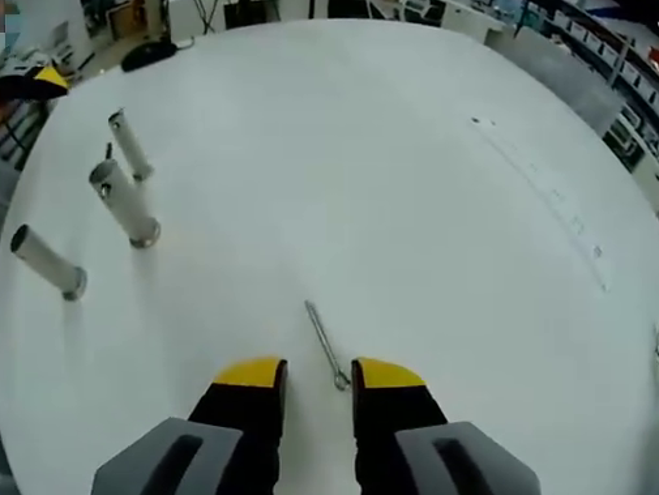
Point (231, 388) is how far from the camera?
Approximately 84 millimetres.
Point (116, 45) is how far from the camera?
Approximately 2477 millimetres.
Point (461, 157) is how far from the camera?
Approximately 239 millimetres.
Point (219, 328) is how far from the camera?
Approximately 138 millimetres.
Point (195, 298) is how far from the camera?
Approximately 145 millimetres.
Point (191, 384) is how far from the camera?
Approximately 120 millimetres.
